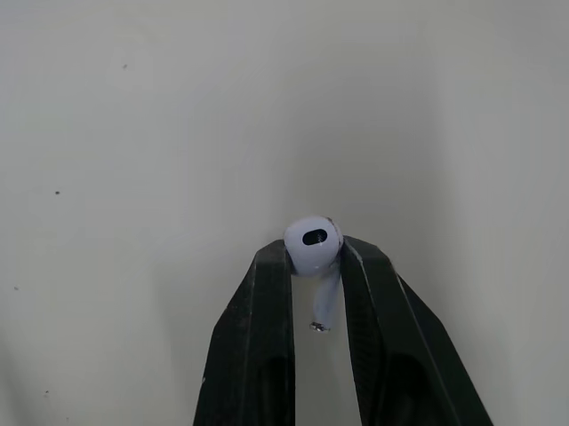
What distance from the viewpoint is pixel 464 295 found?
11.5 cm

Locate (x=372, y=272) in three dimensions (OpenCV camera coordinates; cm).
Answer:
(1.9, 1.3, 7.5)

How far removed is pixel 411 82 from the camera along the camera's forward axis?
109mm

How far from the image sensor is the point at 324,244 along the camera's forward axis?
9.2cm

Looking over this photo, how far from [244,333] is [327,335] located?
0.05m

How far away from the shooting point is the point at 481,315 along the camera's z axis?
0.380 ft

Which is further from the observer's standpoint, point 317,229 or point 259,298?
point 317,229

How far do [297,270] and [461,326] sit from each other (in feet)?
0.21

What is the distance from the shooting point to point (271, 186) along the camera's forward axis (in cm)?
10.5

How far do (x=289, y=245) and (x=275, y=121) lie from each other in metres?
0.04

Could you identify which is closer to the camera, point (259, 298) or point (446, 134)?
point (259, 298)

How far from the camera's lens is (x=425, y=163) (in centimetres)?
11.1

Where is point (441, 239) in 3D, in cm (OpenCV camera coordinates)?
(5.1, 0.8, 11.3)

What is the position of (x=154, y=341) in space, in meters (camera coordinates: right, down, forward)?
(-0.040, 0.039, 0.106)

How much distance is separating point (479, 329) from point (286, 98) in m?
0.10

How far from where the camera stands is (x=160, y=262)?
105 millimetres

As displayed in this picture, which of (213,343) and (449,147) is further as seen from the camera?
(449,147)

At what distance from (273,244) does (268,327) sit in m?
0.03

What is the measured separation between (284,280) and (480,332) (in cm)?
8.3

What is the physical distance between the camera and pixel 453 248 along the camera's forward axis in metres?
0.11

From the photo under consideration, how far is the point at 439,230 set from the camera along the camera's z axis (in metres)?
0.11
